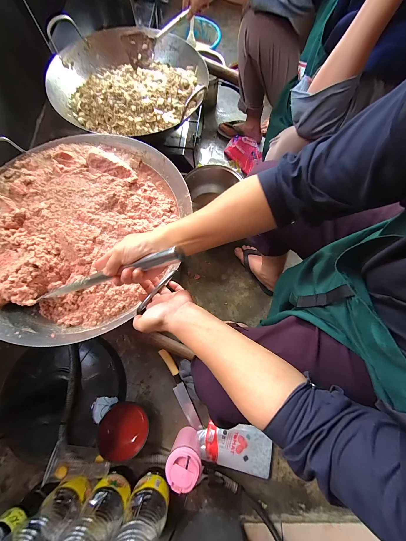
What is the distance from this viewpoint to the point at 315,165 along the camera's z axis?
0.241 m

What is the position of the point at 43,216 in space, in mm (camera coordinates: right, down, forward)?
(-427, -144, 576)

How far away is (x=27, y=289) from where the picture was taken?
0.486m

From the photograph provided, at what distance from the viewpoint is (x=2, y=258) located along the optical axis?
0.545 m

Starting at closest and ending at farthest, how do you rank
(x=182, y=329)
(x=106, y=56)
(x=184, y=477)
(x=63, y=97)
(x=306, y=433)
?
(x=306, y=433) → (x=182, y=329) → (x=184, y=477) → (x=63, y=97) → (x=106, y=56)

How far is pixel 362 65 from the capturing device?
401mm

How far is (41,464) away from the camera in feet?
2.117

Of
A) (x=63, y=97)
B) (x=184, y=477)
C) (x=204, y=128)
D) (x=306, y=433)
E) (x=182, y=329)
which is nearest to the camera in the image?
(x=306, y=433)

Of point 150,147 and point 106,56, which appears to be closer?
point 150,147

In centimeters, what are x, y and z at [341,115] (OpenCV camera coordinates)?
(27.6, -30.9, 42.8)

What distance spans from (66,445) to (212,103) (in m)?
1.504

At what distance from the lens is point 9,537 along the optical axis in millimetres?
426

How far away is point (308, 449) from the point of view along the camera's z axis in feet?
0.741

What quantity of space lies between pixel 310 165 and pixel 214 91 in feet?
3.701

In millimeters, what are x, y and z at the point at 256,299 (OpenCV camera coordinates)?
(202, 110, 803)

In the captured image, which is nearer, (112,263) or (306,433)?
(306,433)

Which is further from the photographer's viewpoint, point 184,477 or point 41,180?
point 41,180

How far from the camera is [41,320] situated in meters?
0.536

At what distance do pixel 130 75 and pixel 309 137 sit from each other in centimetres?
74.5

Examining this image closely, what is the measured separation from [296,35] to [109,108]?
2.102 feet

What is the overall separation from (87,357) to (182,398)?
349 millimetres

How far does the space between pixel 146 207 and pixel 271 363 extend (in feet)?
1.662

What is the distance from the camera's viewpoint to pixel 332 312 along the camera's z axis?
36.8 cm
